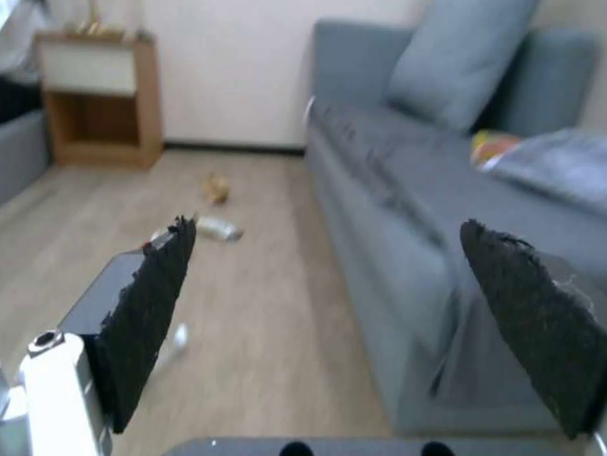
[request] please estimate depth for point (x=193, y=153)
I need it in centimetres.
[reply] 180.9
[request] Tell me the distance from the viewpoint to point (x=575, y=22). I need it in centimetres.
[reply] 110.0
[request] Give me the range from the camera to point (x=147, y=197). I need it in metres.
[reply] 1.310
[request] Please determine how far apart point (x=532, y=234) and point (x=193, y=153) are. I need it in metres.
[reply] 1.665
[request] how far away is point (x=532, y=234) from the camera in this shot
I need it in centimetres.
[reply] 51.8
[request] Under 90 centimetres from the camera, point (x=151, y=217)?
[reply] Nope.
